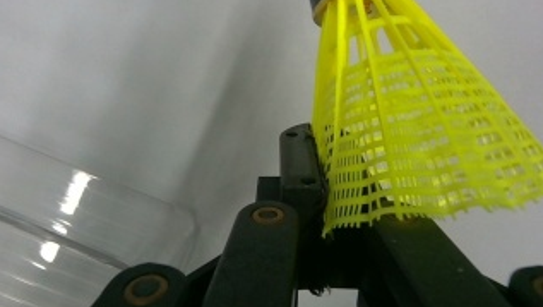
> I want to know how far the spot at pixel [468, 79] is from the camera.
Close to 0.076 metres.
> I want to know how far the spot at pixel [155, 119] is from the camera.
Close to 0.178 metres.
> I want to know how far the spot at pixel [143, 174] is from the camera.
Close to 0.180 metres.
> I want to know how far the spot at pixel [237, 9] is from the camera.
Close to 0.173 metres.
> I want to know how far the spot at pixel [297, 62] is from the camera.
Close to 0.176 metres.
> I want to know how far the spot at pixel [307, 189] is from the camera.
Close to 0.080 metres.
